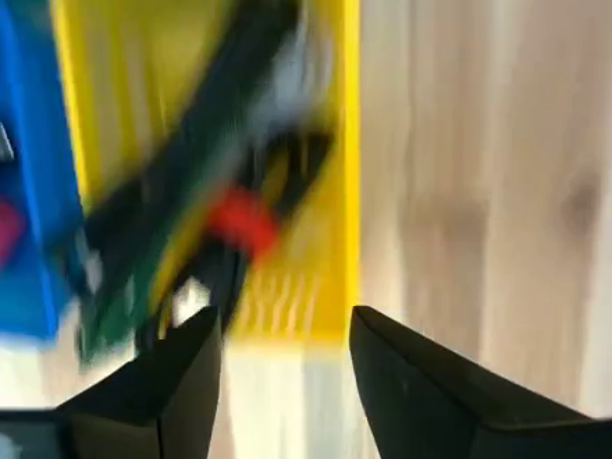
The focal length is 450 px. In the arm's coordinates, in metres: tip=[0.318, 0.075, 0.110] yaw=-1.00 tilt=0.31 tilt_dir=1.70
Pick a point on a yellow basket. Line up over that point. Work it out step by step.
Yellow basket: pixel (135, 38)
Where the gripper would land: (335, 238)
Error right in the image ≈ -0.092 m
Error up in the image ≈ 0.092 m
Image right, in the arm's axes = (cos(yaw), sin(yaw)) = (cos(-1.00), sin(-1.00)) = (0.540, -0.841)
Image up, in the arm's axes = (-sin(yaw), cos(yaw)) = (0.841, 0.540)
Move = error right × image right + error up × image up = -0.092 × (0.540, -0.841) + 0.092 × (0.841, 0.540) = (0.028, 0.127) m
Goal = tip + move = (0.318, 0.075) + (0.028, 0.127) = (0.346, 0.202) m
Length of the move = √(0.028² + 0.127²) = 0.130 m
Lined up before moving (within 0.02 m)? 0.130 ≥ 0.02, so no
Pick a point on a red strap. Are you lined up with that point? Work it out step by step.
Red strap: pixel (242, 224)
Where the gripper would land: (335, 238)
Error right in the image ≈ -0.030 m
Error up in the image ≈ 0.014 m
Image right, in the arm's axes = (cos(yaw), sin(yaw)) = (cos(-1.00), sin(-1.00)) = (0.540, -0.841)
Image up, in the arm's axes = (-sin(yaw), cos(yaw)) = (0.841, 0.540)
Move = error right × image right + error up × image up = -0.030 × (0.540, -0.841) + 0.014 × (0.841, 0.540) = (-0.004, 0.033) m
Goal = tip + move = (0.318, 0.075) + (-0.004, 0.033) = (0.314, 0.108) m
Length of the move = √((-0.004)² + 0.033²) = 0.033 m
Lined up (within 0.02 m)? 0.033 ≥ 0.02, so no
